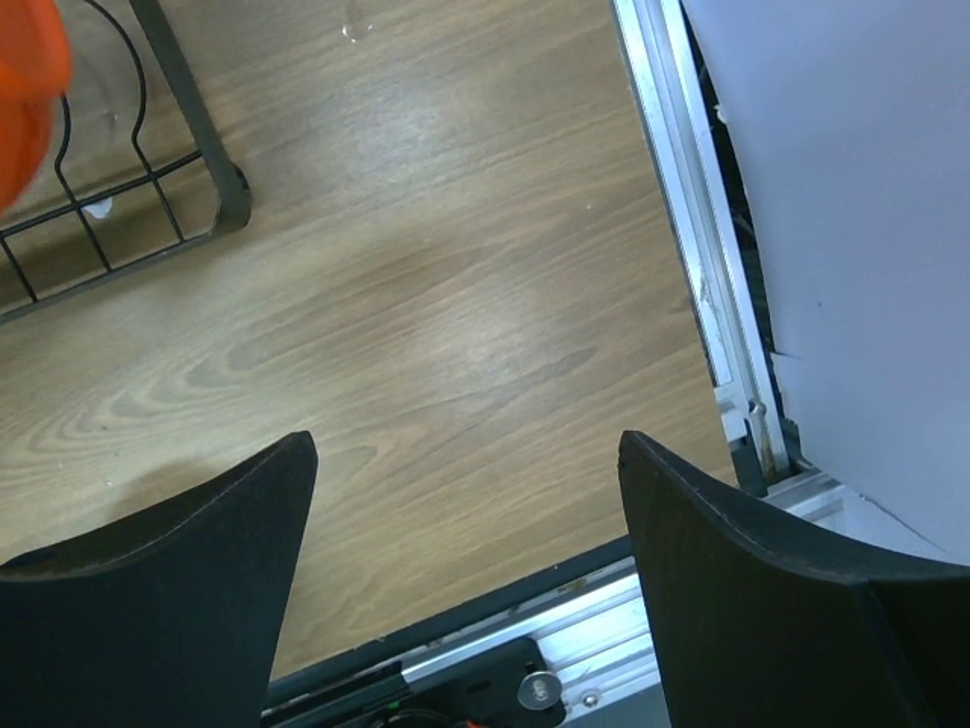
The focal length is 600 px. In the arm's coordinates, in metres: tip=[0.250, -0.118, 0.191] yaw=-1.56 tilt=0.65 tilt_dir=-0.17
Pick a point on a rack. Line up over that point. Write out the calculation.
Rack: at (234, 205)
Spot straight below the gripper: (431, 328)
Offset right in the image ≈ -0.082 m
Offset up in the image ≈ 0.063 m
Image right, in the arm's axes = (cos(yaw), sin(yaw)) = (cos(-1.56), sin(-1.56)) = (0.011, -1.000)
Image up, in the arm's axes = (-sin(yaw), cos(yaw)) = (1.000, 0.011)
Move = offset right × image right + offset up × image up = -0.082 × (0.011, -1.000) + 0.063 × (1.000, 0.011) = (0.062, 0.083) m
New position = tip + move = (0.250, -0.118) + (0.062, 0.083) = (0.312, -0.035) m
Length of the move = √(0.062² + 0.083²) = 0.104 m
Lined up already (within 0.02 m)? 0.104 ≥ 0.02, so no
